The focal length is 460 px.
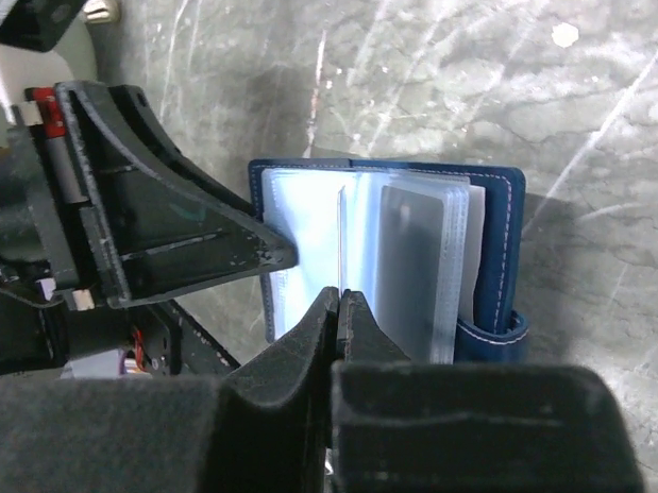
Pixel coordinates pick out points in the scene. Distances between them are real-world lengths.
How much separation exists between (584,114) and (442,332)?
3.20 inches

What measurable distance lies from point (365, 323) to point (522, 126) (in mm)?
94

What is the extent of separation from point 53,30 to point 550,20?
20.9 centimetres

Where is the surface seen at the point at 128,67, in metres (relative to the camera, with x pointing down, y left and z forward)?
(-0.155, 0.173, 0.409)

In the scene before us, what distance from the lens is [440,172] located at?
0.504ft

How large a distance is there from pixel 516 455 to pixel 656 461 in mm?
148

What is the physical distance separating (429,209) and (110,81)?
411mm

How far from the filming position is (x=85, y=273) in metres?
0.213

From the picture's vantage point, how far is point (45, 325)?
394 millimetres

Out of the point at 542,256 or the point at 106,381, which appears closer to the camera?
the point at 106,381

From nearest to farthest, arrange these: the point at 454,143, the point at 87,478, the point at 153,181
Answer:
the point at 87,478
the point at 454,143
the point at 153,181

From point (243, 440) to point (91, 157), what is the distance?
0.195 m

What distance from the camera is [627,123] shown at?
0.128 m

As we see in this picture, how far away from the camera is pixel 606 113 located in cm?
13.2

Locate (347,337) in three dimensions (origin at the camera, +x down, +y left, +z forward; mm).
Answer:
(20, -4, 100)

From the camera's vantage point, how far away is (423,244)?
0.152m

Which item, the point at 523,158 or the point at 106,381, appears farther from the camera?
the point at 523,158

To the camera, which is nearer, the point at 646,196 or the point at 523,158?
the point at 646,196

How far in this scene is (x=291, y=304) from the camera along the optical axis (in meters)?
0.242

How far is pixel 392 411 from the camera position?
0.103 ft

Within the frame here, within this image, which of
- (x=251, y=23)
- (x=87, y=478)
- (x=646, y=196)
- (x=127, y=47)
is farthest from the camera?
(x=127, y=47)

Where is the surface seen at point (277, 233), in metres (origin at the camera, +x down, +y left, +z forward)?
(-0.007, 0.025, 0.237)

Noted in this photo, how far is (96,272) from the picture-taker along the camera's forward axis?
0.723ft
